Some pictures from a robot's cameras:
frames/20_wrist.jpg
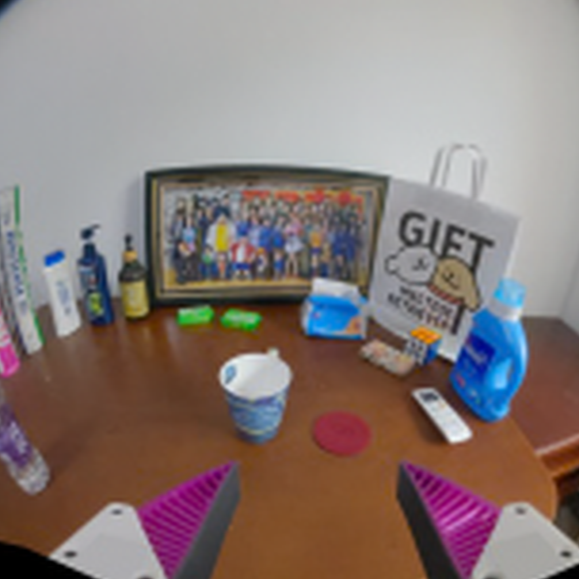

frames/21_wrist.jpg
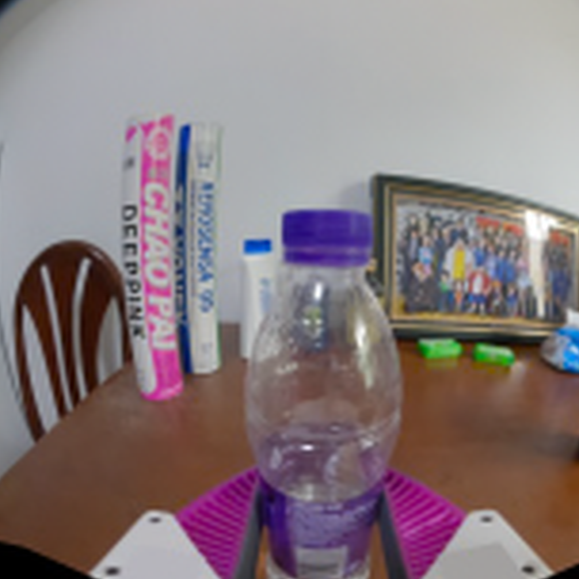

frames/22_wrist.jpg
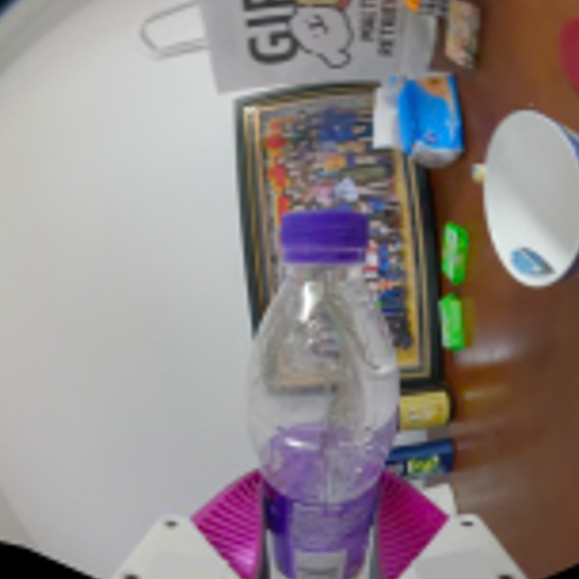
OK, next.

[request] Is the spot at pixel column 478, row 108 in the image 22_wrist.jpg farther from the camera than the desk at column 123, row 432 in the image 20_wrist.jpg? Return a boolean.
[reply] False
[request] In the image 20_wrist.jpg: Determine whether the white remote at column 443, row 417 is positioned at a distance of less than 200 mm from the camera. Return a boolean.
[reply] False
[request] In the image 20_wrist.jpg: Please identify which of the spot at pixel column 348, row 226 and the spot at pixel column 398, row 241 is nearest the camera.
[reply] The spot at pixel column 398, row 241.
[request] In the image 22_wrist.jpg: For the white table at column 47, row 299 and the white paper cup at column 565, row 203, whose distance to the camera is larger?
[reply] The white table.
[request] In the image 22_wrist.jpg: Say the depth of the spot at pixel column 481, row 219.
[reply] 368 mm.
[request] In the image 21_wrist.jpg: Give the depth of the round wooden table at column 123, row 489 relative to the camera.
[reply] 246 mm.
